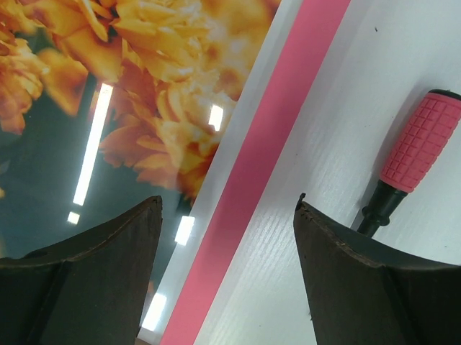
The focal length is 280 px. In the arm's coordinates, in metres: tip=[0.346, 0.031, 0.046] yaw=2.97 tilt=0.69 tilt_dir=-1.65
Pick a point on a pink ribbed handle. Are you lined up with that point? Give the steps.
Pink ribbed handle: at (423, 139)
Going straight down, the gripper lands at: (230, 191)
Offset right in the picture ≈ 0.104 m
Offset up in the picture ≈ 0.035 m
Picture right, in the arm's axes = (cos(yaw), sin(yaw)) = (cos(2.97), sin(2.97)) = (-0.985, 0.171)
Picture up, in the arm's axes = (-sin(yaw), cos(yaw)) = (-0.171, -0.985)
Move = offset right × picture right + offset up × picture up = 0.104 × (-0.985, 0.171) + 0.035 × (-0.171, -0.985) = (-0.108, -0.017) m
Target = tip + move = (0.346, 0.031) + (-0.108, -0.017) = (0.238, 0.014) m
Length of the move = √((-0.108)² + (-0.017)²) = 0.109 m
Lined up (within 0.02 m)? 0.109 ≥ 0.02, so no
